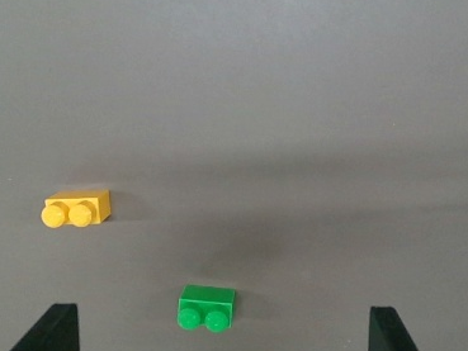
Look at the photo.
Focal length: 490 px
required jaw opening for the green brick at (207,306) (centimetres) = 6.3
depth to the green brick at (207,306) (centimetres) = 56.8
